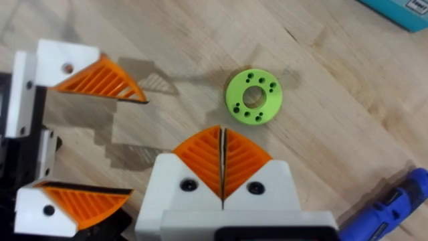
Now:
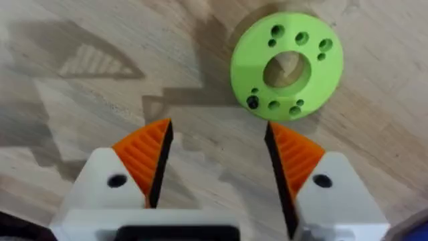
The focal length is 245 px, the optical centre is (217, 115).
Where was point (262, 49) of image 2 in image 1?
[243, 83]
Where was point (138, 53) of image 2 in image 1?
[179, 79]
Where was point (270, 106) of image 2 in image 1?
[245, 115]
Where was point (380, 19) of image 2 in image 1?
[300, 78]
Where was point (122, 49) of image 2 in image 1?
[171, 76]
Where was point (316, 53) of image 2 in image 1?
[268, 88]
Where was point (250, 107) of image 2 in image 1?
[234, 112]
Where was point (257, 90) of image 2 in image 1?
[239, 104]
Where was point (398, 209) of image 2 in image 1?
[328, 207]
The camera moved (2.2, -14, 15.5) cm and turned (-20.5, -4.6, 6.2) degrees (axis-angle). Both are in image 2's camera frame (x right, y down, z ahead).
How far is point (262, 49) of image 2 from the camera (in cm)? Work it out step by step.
Match in image 1: (243, 83)
Lens distortion: small
Without the rotation = (243, 83) rotated by (20.5, 4.6, -6.2) degrees = (258, -20)
Shift in y = -20 − 49 = -69 px
Pixels from centre = -20 − 115 = -135 px
Depth = (focal length × move down − pixels from centre × move ahead) / shift = (245 × (-14) − (-135) × 15.5) / (-69) = (-3430 − (-2092.5)) / (-69) = -1337.5 / (-69) = 19.4 cm
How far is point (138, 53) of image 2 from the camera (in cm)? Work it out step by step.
Match in image 1: (179, 79)
Lens distortion: small
Without the rotation = (179, 79) rotated by (20.5, 4.6, -6.2) degrees = (186, -15)
Shift in y = -15 − 53 = -68 px
Pixels from centre = -15 − 115 = -130 px
Depth = (focal length × move down − pixels from centre × move ahead) / shift = (245 × (-14) − (-130) × 15.5) / (-68) = (-3430 − (-2015)) / (-68) = -1415 / (-68) = 20.8 cm
